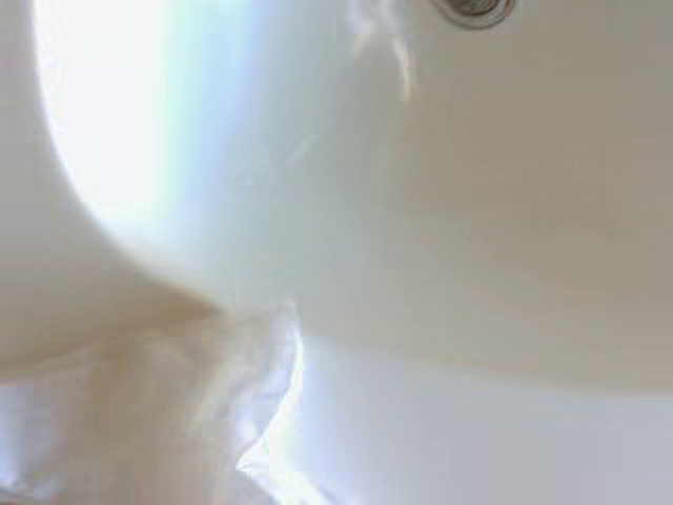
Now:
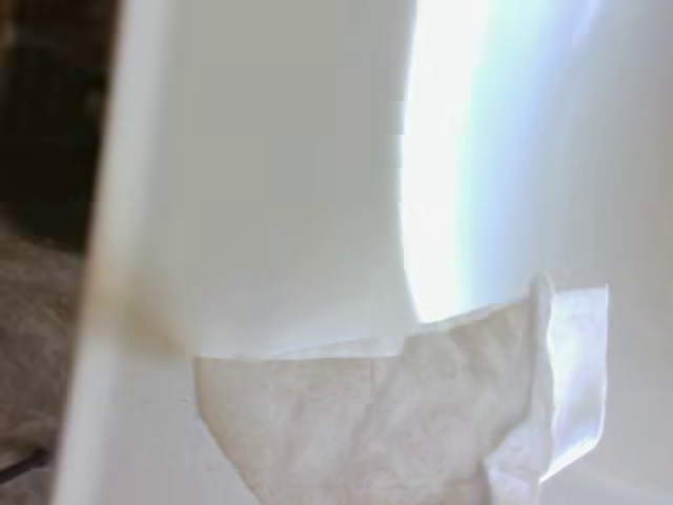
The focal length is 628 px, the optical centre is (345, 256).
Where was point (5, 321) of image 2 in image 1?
out of view
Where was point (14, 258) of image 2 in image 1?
out of view
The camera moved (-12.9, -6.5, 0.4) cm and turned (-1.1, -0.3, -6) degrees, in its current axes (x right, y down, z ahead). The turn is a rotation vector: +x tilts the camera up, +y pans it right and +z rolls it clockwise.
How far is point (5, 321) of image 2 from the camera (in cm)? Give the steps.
Same point in image 1: out of view, so can't triangulate
Estimated depth ~ 110.6 cm
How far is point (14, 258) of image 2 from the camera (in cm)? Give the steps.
Same point in image 1: out of view, so can't triangulate
Estimated depth ~ 108.7 cm
